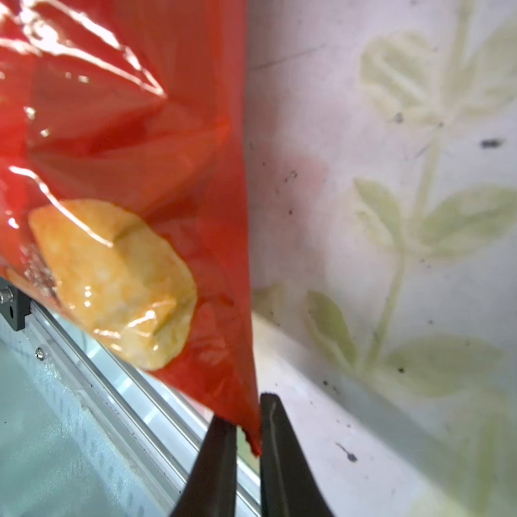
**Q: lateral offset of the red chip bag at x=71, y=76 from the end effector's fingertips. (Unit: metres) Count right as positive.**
-0.034

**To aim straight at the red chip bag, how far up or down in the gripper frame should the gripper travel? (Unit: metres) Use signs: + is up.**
0.087

